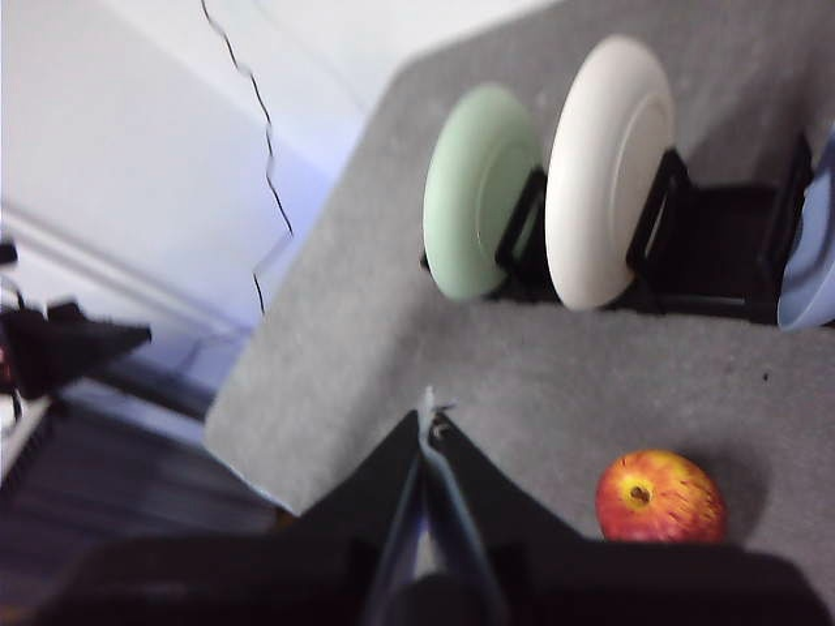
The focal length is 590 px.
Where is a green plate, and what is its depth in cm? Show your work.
Pixel: (485, 155)
Endpoints: (444, 293), (508, 92)
Apparent span = sqrt((508 - 444)**2 + (293 - 92)**2) = 211 px
True span ~ 18.4 cm
Depth = focal length * true span / apparent span = 590 * 18.4 / 211 = 51.5 cm
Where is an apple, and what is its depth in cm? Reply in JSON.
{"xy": [656, 496], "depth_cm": 35.4}
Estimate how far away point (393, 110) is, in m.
1.039
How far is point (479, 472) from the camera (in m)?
0.099
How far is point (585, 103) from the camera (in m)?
0.371
